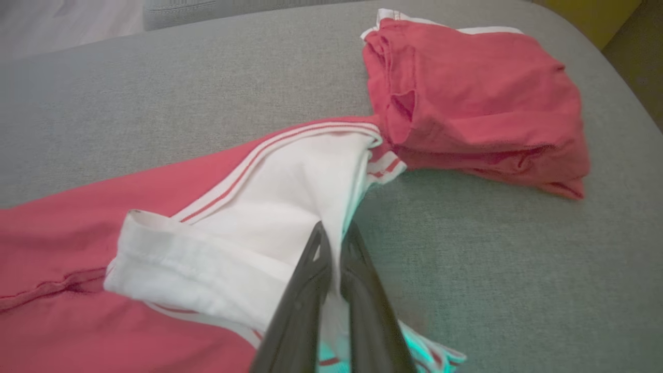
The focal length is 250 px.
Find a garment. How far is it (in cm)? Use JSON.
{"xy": [475, 96], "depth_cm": 16.1}
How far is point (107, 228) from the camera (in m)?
0.166
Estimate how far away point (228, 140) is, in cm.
20.3
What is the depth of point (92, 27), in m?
1.071
